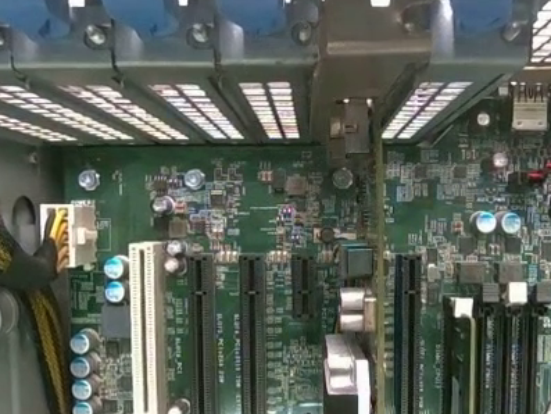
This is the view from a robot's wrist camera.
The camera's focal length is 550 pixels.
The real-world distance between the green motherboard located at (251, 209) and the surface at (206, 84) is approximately 9.8 centimeters.
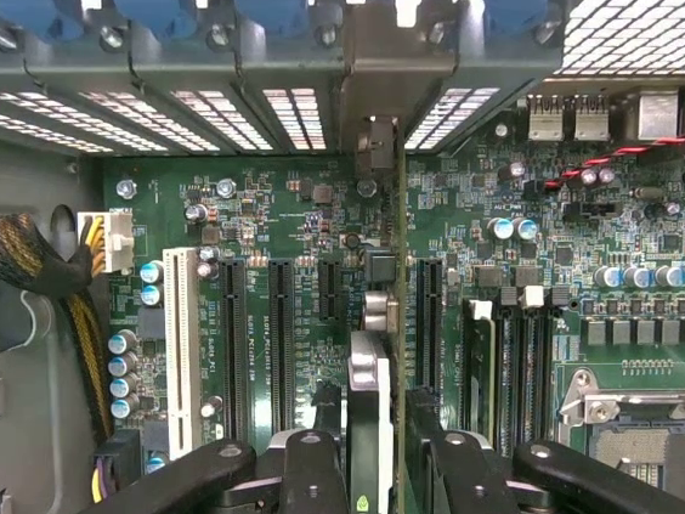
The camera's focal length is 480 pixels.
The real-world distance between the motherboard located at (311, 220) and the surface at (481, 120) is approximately 8.5 centimeters.
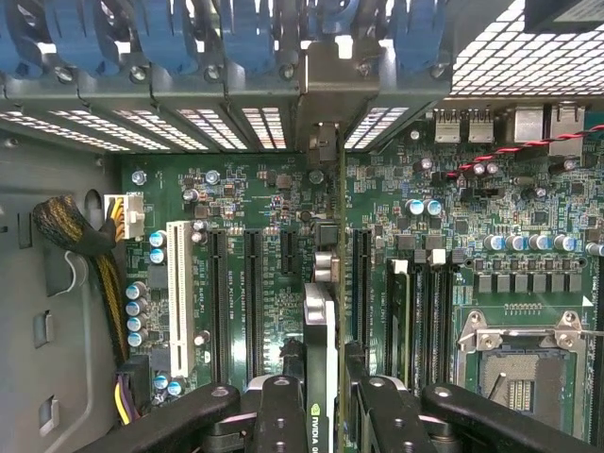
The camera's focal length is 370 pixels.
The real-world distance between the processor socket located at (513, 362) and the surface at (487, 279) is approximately 5.4 centimeters.
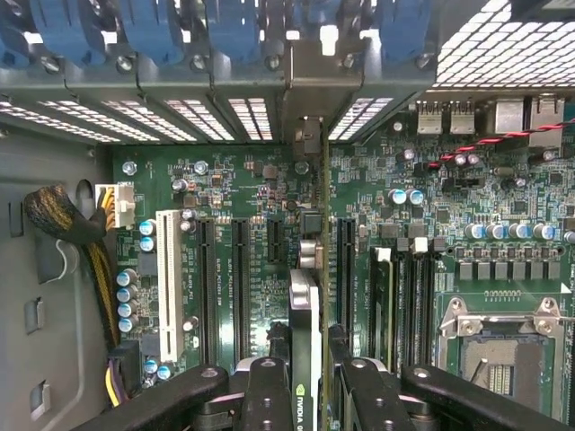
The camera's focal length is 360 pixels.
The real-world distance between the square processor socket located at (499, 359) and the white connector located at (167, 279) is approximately 20.4 centimeters.
